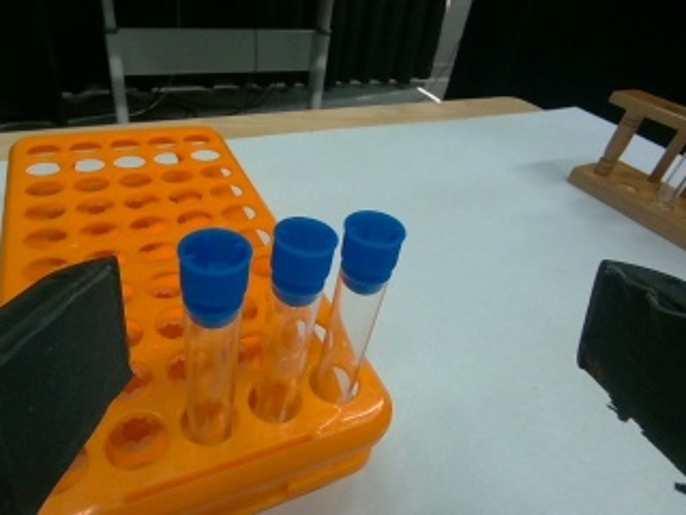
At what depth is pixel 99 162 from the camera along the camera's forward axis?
277 mm

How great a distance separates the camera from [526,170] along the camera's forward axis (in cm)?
45.9

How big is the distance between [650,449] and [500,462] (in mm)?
77

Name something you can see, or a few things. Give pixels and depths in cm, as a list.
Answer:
- tubes (288, 312): 12.4 cm
- wooden rack (680, 194): 42.5 cm

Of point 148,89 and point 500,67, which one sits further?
point 148,89

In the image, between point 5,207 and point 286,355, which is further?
point 5,207

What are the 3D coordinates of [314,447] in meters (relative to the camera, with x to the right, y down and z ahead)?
(-0.010, 0.061, 0.150)

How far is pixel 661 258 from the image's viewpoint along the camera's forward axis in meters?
0.369

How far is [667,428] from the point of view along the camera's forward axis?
7.3 centimetres

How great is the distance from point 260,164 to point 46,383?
0.340 metres

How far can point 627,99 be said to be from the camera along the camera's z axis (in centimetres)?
39.6

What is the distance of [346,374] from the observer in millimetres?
155

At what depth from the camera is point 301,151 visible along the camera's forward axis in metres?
0.416

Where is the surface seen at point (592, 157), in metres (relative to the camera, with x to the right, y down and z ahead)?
(0.263, -0.106, 0.512)

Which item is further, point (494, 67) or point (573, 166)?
point (494, 67)

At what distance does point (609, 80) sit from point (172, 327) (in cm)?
127.2

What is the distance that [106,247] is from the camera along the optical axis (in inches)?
7.99

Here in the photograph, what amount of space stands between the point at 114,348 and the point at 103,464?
73mm
